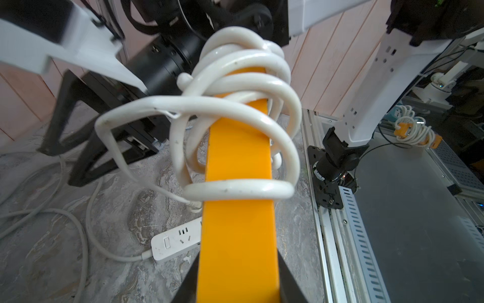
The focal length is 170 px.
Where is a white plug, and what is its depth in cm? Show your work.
Position in the image: (174, 242)
Opposite edges: (173, 228), (183, 252)
Span in pixels = sqrt((183 - 173)^2 + (252 - 228)^2) = 26 px
Actual span: about 4.4 cm
Distance = focal length * actual span / span in pixels = 170 * 4.4 / 26 = 28.8 cm
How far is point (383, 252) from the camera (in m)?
0.383
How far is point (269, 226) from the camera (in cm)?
6.5
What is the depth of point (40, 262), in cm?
26.6
